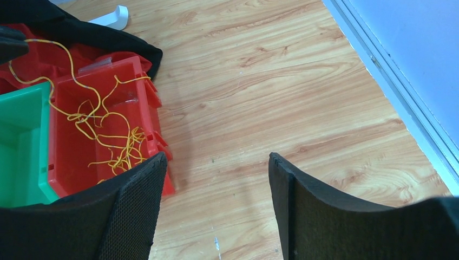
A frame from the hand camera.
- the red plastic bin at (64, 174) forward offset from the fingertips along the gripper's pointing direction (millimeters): 47
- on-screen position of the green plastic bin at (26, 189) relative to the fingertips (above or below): below
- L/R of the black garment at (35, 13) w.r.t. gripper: left
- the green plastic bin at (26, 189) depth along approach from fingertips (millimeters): 63
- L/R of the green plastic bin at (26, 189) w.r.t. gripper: left
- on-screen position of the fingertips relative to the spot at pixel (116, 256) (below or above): above
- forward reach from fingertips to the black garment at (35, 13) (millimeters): 122
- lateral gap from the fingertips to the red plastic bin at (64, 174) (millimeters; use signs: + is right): -179
